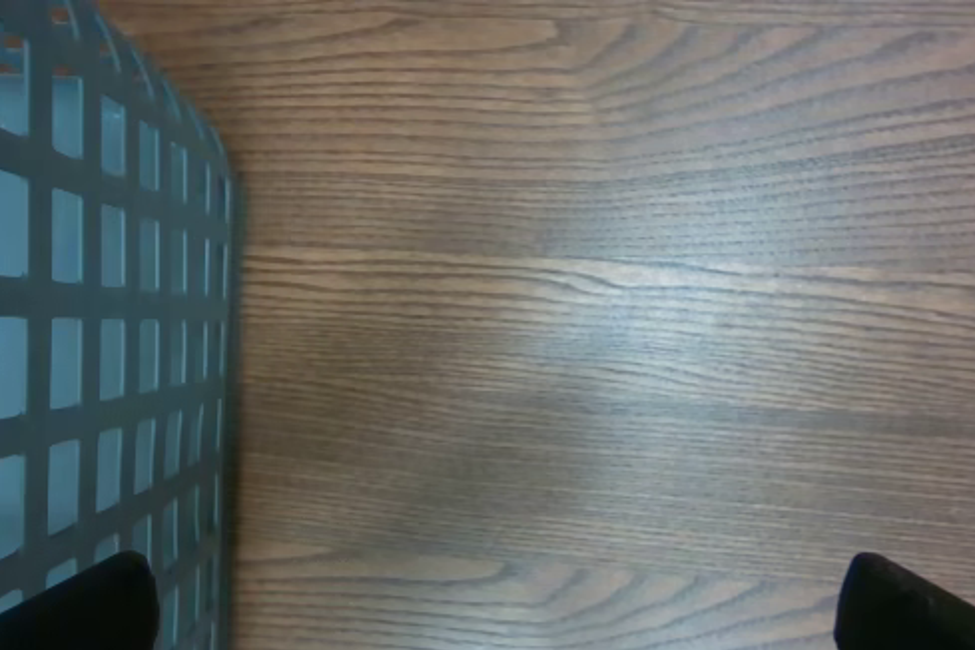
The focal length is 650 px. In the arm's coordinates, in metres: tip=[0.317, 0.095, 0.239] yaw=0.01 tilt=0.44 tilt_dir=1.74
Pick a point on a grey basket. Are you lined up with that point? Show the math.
Grey basket: pixel (40, 252)
Where the gripper would land: (519, 416)
Error right in the picture ≈ -0.138 m
Error up in the picture ≈ 0.063 m
Picture right, in the arm's axes = (cos(yaw), sin(yaw)) = (cos(0.01), sin(0.01)) = (1.000, 0.010)
Picture up, in the arm's axes = (-sin(yaw), cos(yaw)) = (-0.010, 1.000)
Move = error right * picture right + error up * picture up = -0.138 * (1.000, 0.010) + 0.063 * (-0.010, 1.000) = (-0.139, 0.062) m
Target = tip + move = (0.317, 0.095) + (-0.139, 0.062) = (0.178, 0.157) m
Length of the move = sqrt((-0.139)^2 + 0.062^2) = 0.152 m
Lined up (within 0.02 m)? 0.152 >= 0.02, so no
